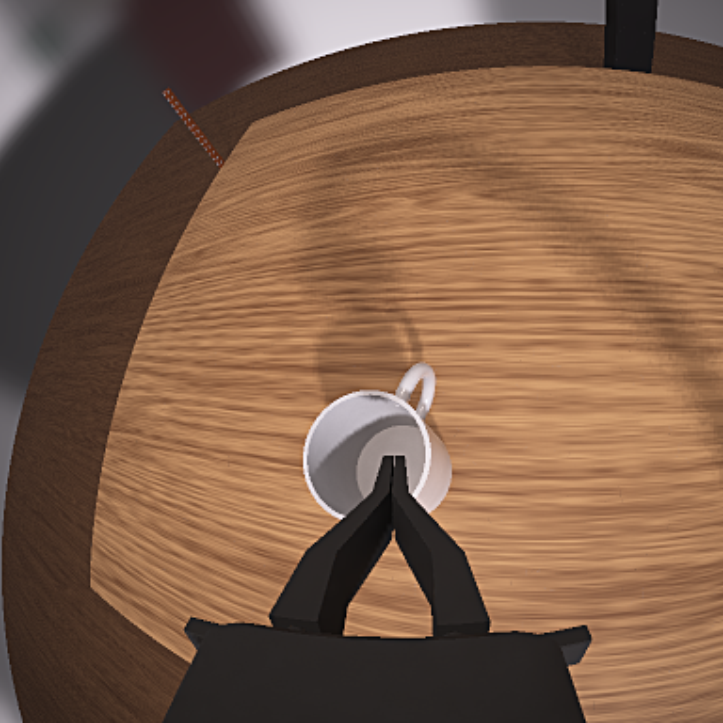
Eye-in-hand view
[request] Please say distance from gripper finger tip until the point at (x=304, y=334). Give it in mm. Roughly is fine.
[reply] 252 mm
[request] What's the approach distance from the fingertips to the mug at (x=369, y=435), in mm? Roughly is fine.
[reply] 135 mm
[request] is the mug at (x=369, y=435) on the gripper's right side
Return a boolean.
[reply] false
